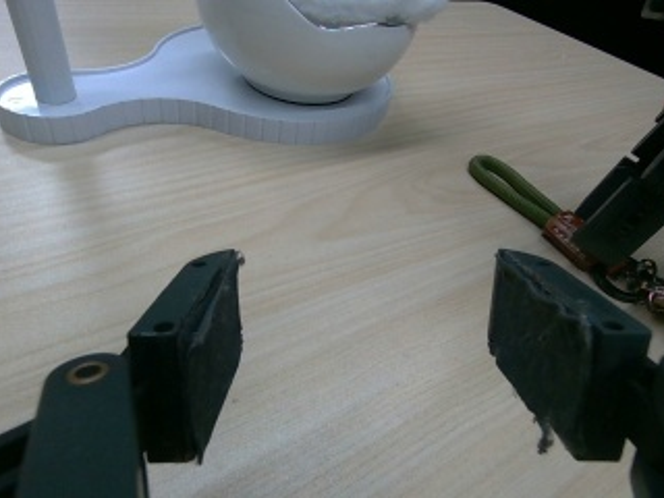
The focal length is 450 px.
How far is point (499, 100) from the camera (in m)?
0.376
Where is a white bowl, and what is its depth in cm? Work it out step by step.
Location: (306, 63)
Opposite edges: (208, 35), (389, 71)
Size in pixels = sqrt((389 - 208)^2 + (71 - 35)^2) = 185 px
Actual size: about 10.6 cm
Depth = focal length * actual size / size in pixels = 450 * 10.6 / 185 = 25.8 cm
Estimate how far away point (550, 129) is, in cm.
34.9
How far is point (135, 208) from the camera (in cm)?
20.5
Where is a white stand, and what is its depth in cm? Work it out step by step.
Location: (59, 106)
Opposite edges: (28, 69), (380, 119)
Size in pixels = sqrt((380 - 28)^2 + (119 - 69)^2) = 356 px
Actual size: about 19.9 cm
Depth = focal length * actual size / size in pixels = 450 * 19.9 / 356 = 25.2 cm
